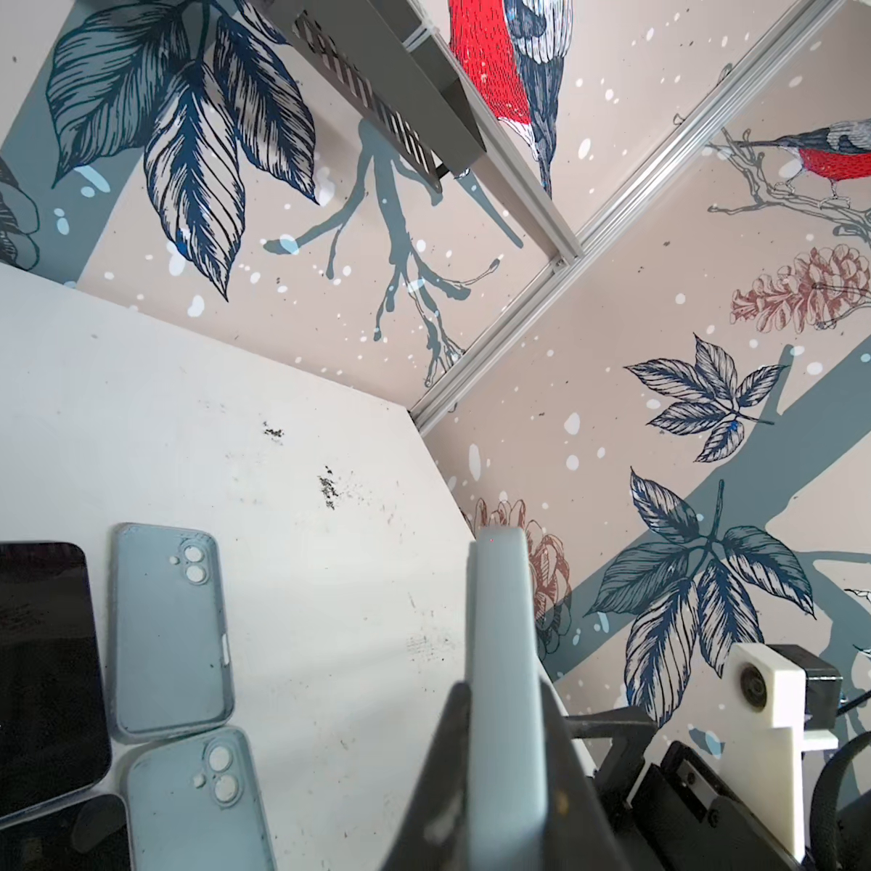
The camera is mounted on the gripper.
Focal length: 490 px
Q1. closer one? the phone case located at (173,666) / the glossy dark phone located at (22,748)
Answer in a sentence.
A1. The glossy dark phone is closer to the camera.

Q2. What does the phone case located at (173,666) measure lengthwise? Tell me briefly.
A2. Around 15.0 cm long.

